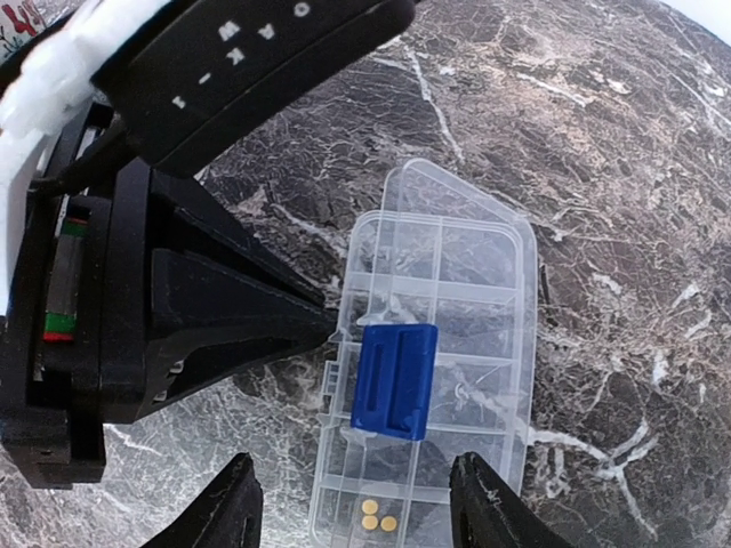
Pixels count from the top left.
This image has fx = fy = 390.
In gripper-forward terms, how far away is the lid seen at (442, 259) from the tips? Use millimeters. around 83mm
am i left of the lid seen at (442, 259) yes
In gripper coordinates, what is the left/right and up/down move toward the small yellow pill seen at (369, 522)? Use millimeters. right by 5mm, down by 52mm
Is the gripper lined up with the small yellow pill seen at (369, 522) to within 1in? no
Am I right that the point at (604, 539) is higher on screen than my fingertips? no
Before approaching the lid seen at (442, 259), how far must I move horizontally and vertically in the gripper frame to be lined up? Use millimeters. right by 35mm, up by 25mm
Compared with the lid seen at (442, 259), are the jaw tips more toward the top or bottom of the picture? bottom
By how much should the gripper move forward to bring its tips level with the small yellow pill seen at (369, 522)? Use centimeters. around 1.3cm
